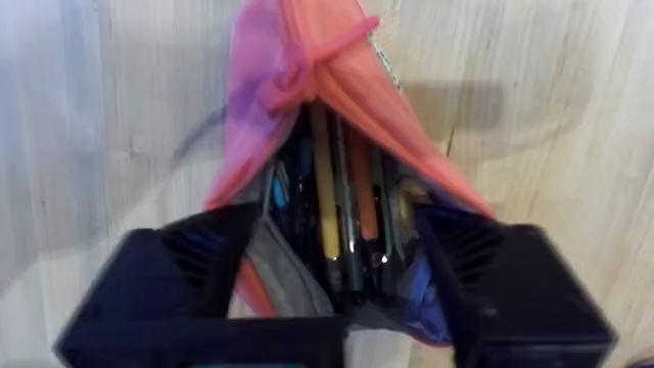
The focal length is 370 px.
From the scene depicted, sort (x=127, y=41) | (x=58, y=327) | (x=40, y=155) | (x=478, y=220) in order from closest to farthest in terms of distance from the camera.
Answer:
(x=478, y=220) < (x=127, y=41) < (x=40, y=155) < (x=58, y=327)

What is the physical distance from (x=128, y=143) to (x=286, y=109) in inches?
5.31

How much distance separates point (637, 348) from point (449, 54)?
27.3 centimetres

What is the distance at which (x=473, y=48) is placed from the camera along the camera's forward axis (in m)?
0.231

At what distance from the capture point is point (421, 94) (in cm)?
23.9

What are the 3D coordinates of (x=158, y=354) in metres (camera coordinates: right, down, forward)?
(-0.050, 0.051, 0.108)

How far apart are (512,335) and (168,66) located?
232mm

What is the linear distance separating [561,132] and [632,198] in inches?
2.86

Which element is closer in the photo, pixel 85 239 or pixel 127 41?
pixel 127 41

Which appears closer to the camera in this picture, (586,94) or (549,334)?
(549,334)

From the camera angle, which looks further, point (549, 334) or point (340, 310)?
point (340, 310)

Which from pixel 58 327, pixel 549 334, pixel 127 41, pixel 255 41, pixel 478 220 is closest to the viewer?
pixel 549 334

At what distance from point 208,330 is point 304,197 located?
0.407ft

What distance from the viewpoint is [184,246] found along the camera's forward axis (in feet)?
0.509

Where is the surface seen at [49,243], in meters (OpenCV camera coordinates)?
(-0.204, 0.047, 0.270)

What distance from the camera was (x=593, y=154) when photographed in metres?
0.249

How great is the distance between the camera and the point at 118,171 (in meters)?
0.255

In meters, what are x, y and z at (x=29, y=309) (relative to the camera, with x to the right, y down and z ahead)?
(-0.231, 0.100, 0.286)

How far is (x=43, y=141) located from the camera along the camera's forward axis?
0.820ft

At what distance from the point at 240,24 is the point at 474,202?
0.513ft

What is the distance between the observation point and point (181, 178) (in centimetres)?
25.6

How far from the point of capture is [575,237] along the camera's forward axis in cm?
26.6

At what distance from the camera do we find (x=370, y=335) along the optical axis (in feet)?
0.948
